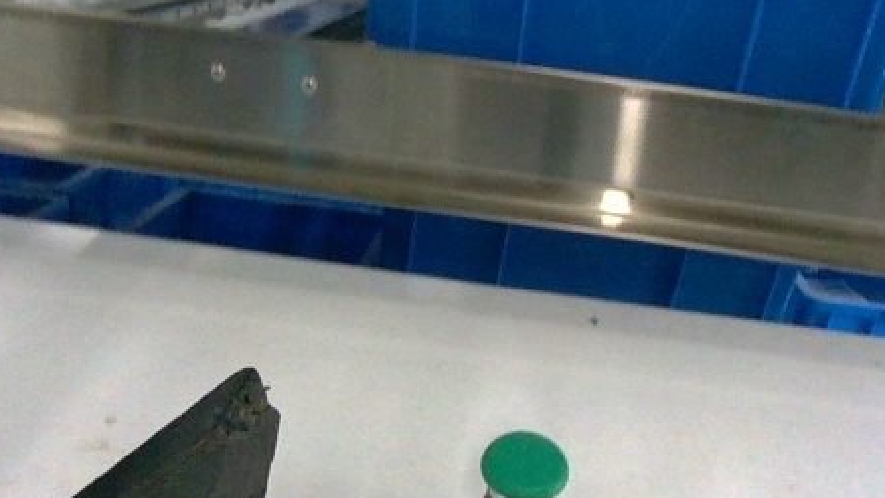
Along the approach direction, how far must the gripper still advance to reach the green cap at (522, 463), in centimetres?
16.6 centimetres

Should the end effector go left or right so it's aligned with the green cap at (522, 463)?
left

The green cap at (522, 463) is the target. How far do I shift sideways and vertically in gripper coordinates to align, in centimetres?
1.3 centimetres to the left, then 19.6 centimetres down

